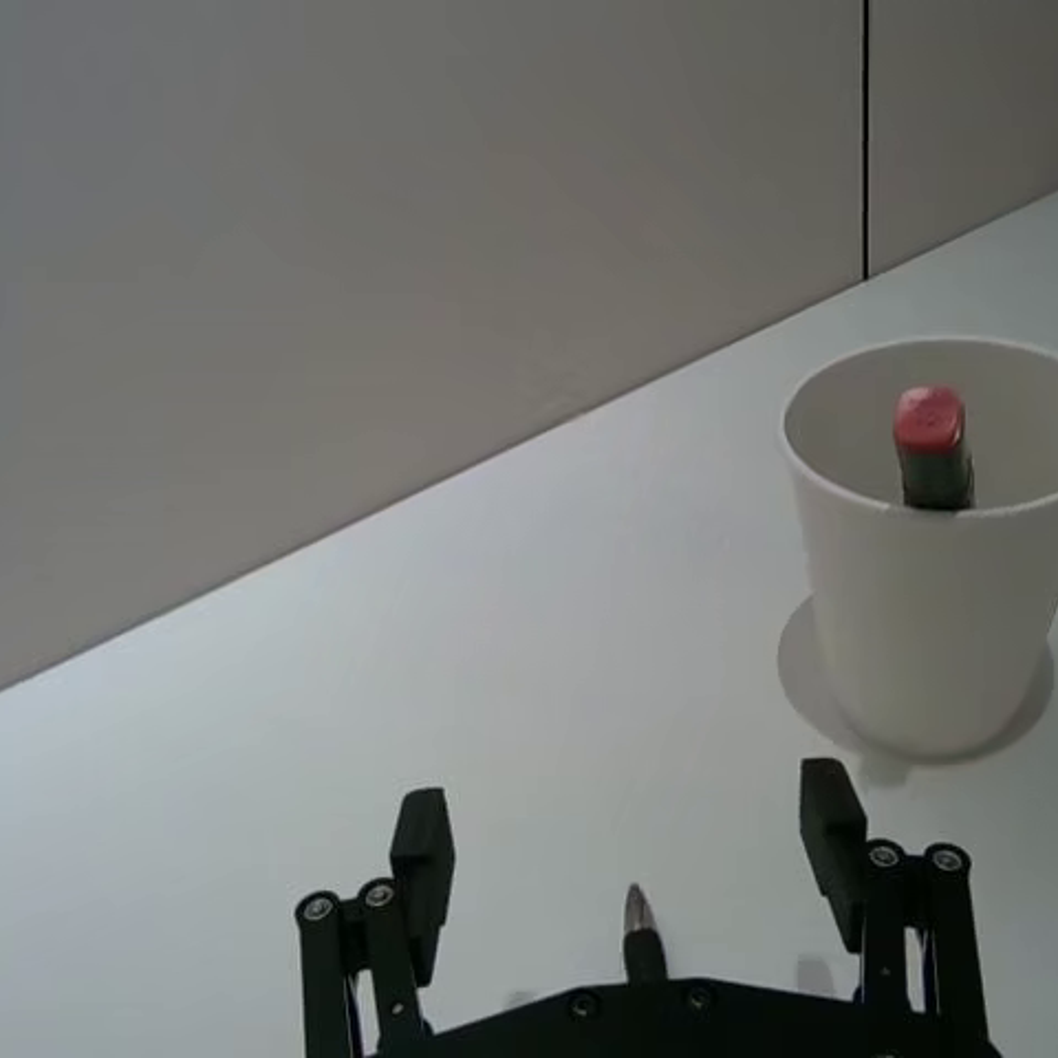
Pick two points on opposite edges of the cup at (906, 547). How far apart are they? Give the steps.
True span ≈ 12.5 cm
Edge pixels: (842, 708), (990, 340)
Apparent span = √((990 - 842)² + (708 - 340)²) = 397 px
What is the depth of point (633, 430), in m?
0.45
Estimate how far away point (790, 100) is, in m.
0.45
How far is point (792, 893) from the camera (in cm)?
25.6
